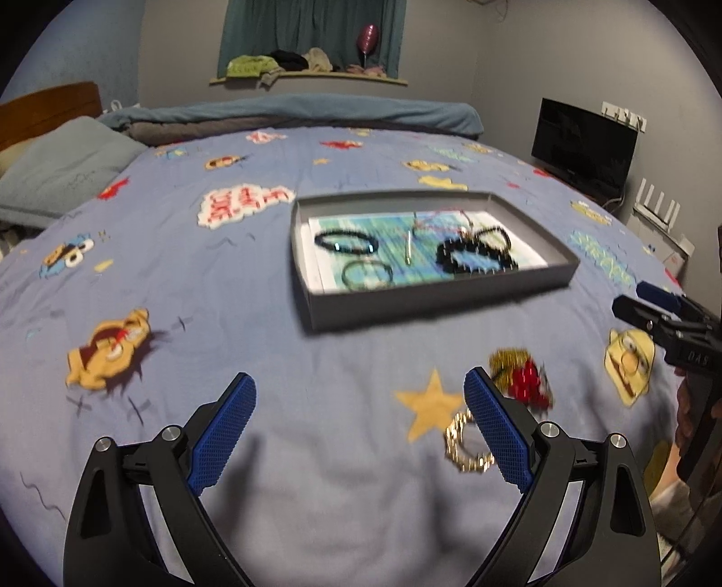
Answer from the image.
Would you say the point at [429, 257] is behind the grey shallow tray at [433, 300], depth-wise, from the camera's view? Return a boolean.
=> True
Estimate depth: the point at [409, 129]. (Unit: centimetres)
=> Looks like 106.6 centimetres.
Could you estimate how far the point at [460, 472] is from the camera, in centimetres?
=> The point at [460, 472] sits about 13.2 centimetres away.
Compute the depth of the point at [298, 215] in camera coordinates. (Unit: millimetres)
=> Somewhere near 316 millimetres.
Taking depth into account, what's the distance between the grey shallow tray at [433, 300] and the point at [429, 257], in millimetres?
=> That's roughly 91 millimetres.
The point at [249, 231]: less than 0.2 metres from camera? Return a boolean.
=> False
